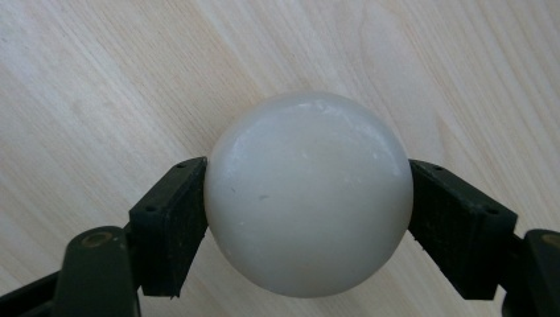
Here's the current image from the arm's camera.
(1) Report the depth value at the pale wooden table at pixel (99,79). A rough figure will do. Spell it out.
Solution: thirteen centimetres
(2) is the spot at (226,293) behind the smooth white ball at pixel (307,194) depth-wise
Solution: yes
(3) Of the two, the spot at (114,131) and the spot at (424,103), which one is farther back?
Solution: the spot at (424,103)
(4) What distance separates the spot at (354,131) from the camera? A rough figure will do. Spell it out.
Solution: eight centimetres
(5) For this image, determine the depth of the spot at (493,304). A rough figure will do. Spell it out.
Solution: eighteen centimetres
(6) depth of the spot at (447,61)
A rough figure will do. Spell it out.
Solution: fifteen centimetres
(7) Let me know whether the spot at (153,95) is farther from the camera than 20 centimetres.
Solution: no
(8) Give me the direct distance from the spot at (226,293) to the smooth white ball at pixel (307,194). A rough figure will do. Spell it out.
Solution: ten centimetres
